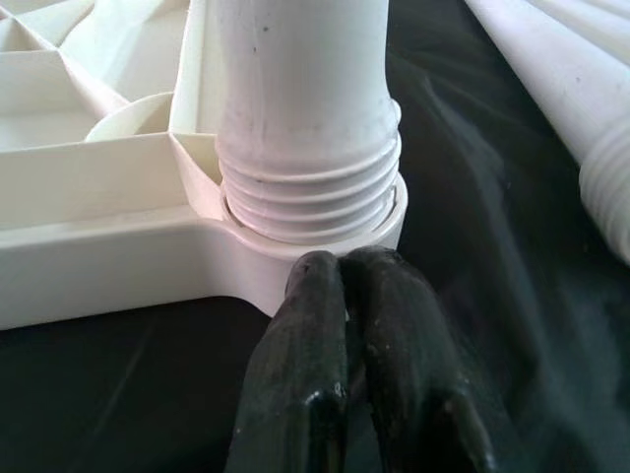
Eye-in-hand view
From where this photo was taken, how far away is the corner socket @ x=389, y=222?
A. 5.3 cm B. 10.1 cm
B
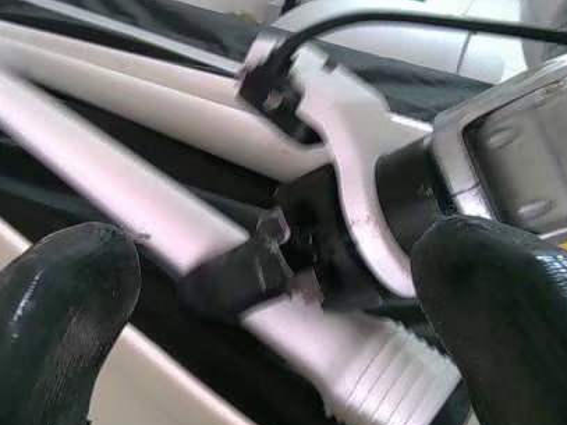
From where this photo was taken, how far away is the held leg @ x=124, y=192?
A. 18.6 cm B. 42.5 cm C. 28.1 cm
C
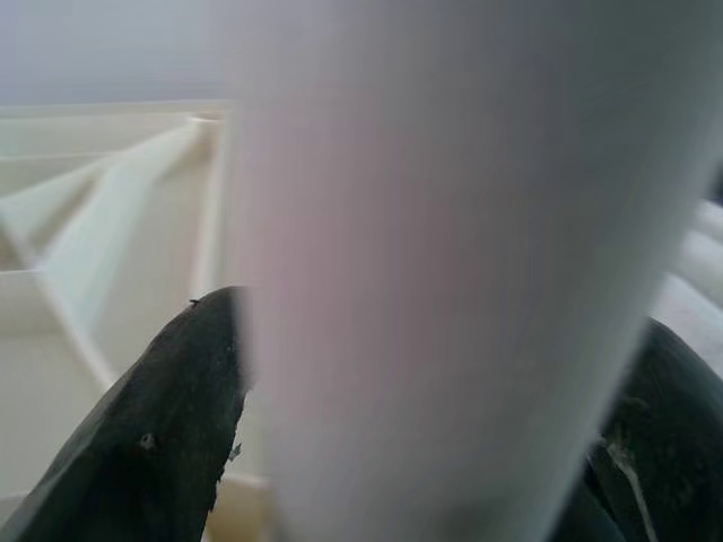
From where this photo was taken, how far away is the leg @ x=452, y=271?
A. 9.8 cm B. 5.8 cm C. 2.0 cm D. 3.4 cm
B
